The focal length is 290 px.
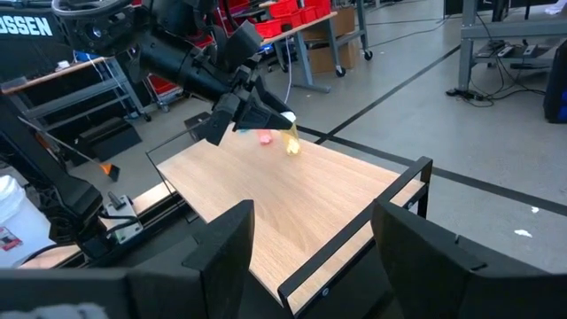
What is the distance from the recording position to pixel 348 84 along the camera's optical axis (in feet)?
10.906

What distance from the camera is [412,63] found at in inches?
132.27

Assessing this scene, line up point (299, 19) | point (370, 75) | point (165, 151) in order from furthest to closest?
1. point (370, 75)
2. point (165, 151)
3. point (299, 19)

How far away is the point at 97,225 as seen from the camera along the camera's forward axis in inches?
21.52

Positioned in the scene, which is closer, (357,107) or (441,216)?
(441,216)

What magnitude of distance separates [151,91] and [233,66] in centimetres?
415.2

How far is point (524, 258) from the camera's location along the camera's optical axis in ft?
4.009

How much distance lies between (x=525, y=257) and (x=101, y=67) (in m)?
4.339

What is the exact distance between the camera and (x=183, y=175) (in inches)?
18.45

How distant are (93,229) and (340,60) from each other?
3.505 meters

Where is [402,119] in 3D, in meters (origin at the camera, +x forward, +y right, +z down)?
(2.421, 1.003, -0.356)

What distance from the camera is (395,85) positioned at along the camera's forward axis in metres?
2.975

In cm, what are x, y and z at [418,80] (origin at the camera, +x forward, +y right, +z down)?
(297.0, 140.1, -84.6)

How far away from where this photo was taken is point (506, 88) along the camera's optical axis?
2370mm

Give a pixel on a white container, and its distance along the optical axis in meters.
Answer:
(11,217), 1.791 meters

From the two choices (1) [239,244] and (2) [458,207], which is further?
(2) [458,207]

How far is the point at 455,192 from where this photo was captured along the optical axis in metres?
1.624

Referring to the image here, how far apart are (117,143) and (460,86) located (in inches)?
142.75
